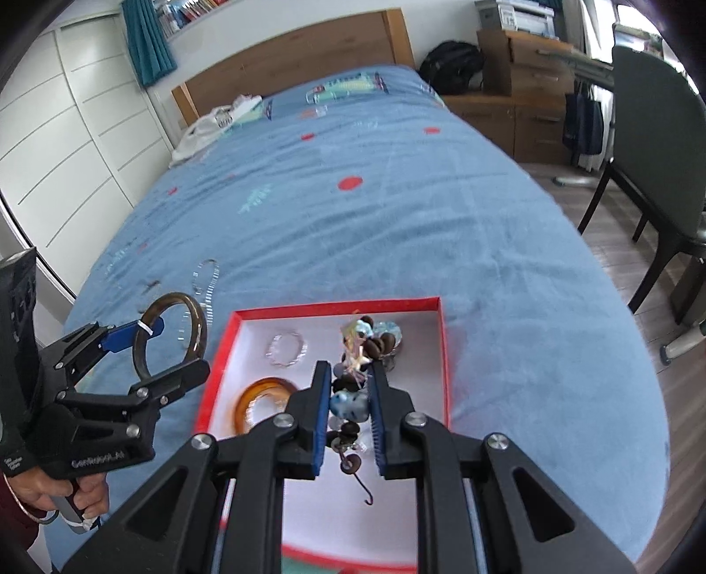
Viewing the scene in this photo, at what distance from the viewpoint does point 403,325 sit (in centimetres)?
23.5

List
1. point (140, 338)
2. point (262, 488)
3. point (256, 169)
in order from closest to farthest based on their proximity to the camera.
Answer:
point (262, 488)
point (140, 338)
point (256, 169)

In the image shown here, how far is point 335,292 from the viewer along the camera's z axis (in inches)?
11.41

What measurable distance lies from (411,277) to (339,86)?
1209 mm

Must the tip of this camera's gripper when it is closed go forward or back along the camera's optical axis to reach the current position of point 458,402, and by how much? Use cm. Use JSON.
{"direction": "forward", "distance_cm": 5.6}

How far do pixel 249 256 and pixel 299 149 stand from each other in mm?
417

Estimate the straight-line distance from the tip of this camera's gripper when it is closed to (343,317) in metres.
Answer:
0.119

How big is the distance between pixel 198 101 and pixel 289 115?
3.262 feet

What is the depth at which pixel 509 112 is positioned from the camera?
1.025 metres

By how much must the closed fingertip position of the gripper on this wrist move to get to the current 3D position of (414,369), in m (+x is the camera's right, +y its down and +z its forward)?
(0.053, 0.023, 0.084)

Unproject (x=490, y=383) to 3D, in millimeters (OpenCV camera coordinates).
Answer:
(112, 67, 185)

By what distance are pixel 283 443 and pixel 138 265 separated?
64.6cm

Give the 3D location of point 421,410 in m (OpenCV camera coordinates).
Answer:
(0.056, 0.087, 0.192)

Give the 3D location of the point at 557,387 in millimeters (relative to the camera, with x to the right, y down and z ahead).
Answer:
(169, 73, 163)

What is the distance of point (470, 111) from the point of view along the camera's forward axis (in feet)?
3.550

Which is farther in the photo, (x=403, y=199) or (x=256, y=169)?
(x=256, y=169)

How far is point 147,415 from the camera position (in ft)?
0.316

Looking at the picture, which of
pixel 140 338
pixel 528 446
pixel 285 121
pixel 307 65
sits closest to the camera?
pixel 528 446

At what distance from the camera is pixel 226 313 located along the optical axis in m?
0.309

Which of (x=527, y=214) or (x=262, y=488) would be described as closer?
(x=262, y=488)

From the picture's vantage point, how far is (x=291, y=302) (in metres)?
0.297

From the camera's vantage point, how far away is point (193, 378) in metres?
0.137

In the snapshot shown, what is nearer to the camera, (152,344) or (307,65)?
(152,344)

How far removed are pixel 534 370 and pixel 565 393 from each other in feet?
0.118

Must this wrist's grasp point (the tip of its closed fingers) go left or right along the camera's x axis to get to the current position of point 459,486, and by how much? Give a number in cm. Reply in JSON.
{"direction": "right", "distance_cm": 2.5}

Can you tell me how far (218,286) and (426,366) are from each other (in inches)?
11.42

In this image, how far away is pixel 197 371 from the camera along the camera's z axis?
0.139m
